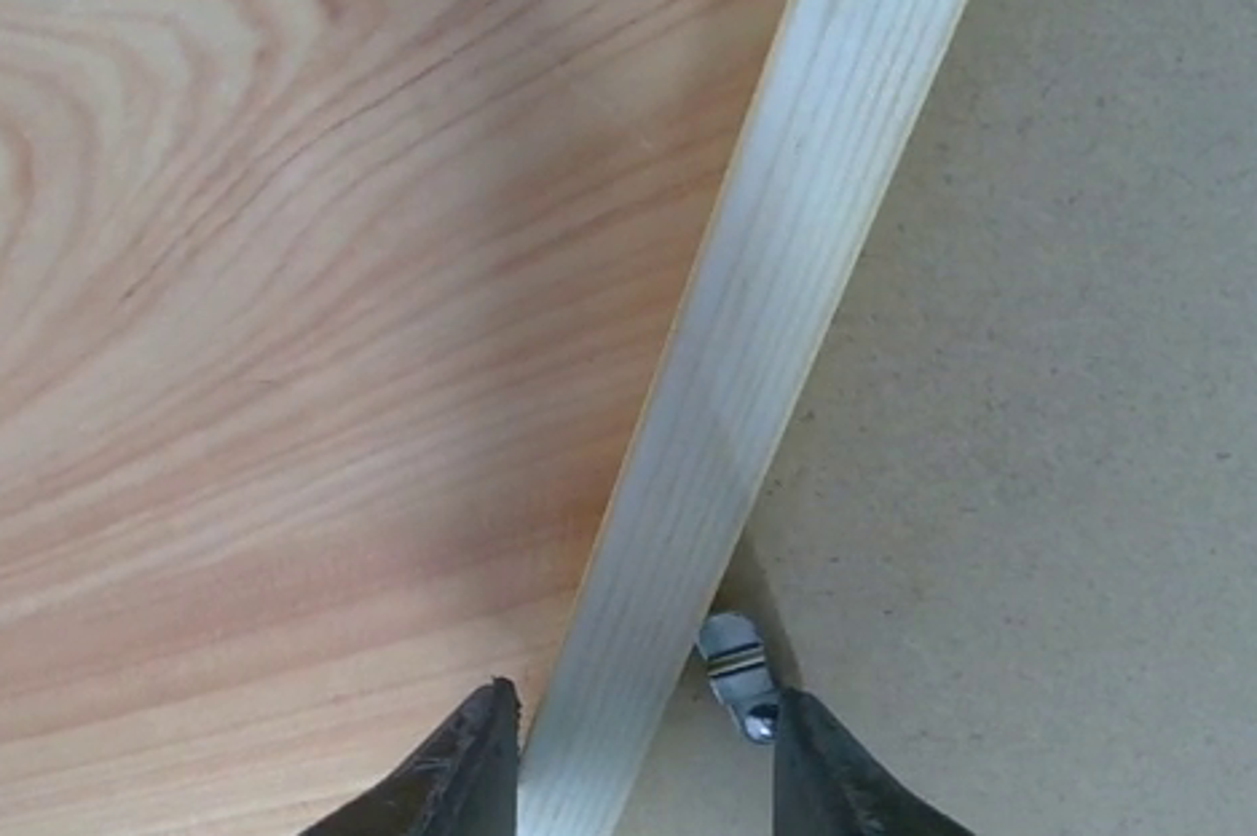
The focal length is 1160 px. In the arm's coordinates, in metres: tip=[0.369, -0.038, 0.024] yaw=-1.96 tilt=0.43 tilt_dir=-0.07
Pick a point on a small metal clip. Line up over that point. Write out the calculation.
Small metal clip: at (733, 657)
Where the gripper would land: (645, 712)
Offset right in the picture ≈ 0.011 m
Offset up in the picture ≈ 0.005 m
Picture right, in the arm's axes = (cos(yaw), sin(yaw)) = (cos(-1.96), sin(-1.96)) = (-0.379, -0.925)
Picture up, in the arm's axes = (-sin(yaw), cos(yaw)) = (0.925, -0.379)
Move = offset right × picture right + offset up × picture up = 0.011 × (-0.379, -0.925) + 0.005 × (0.925, -0.379) = (0.000, -0.012) m
Target = tip + move = (0.369, -0.038) + (0.000, -0.012) = (0.369, -0.050) m
Distance to move = √(0.000² + (-0.012)²) = 0.012 m
Lined up before moving (within 0.02 m)? 0.012 < 0.02, so yes
